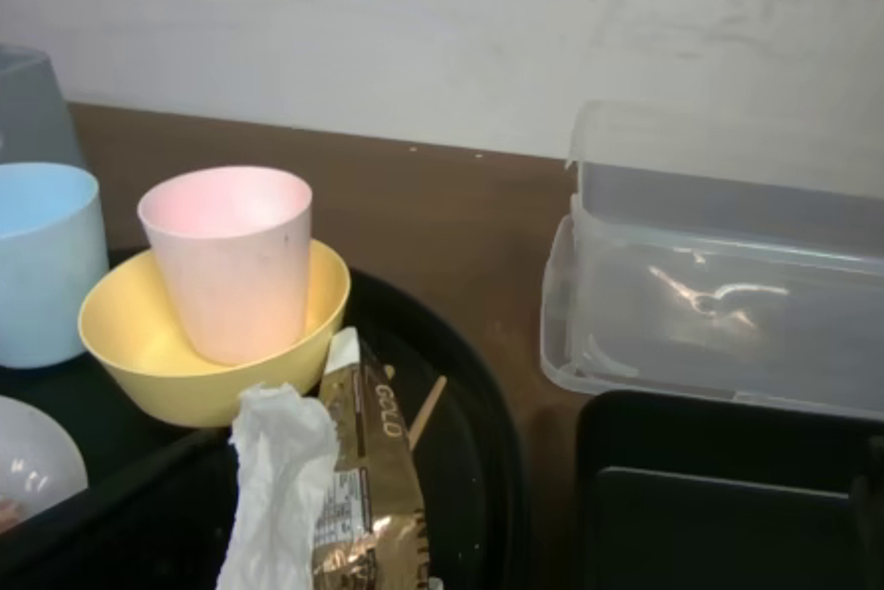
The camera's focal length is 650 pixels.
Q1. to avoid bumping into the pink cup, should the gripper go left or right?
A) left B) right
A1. B) right

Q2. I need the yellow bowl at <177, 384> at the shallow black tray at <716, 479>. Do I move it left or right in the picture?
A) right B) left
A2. A) right

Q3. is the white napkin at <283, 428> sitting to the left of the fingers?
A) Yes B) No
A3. A) Yes

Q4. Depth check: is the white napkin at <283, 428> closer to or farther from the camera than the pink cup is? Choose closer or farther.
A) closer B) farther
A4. A) closer

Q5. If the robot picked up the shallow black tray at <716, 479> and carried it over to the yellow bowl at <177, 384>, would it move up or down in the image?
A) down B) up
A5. B) up

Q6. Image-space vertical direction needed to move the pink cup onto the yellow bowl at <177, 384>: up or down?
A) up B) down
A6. B) down

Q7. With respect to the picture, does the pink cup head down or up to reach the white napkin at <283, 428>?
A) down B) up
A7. A) down

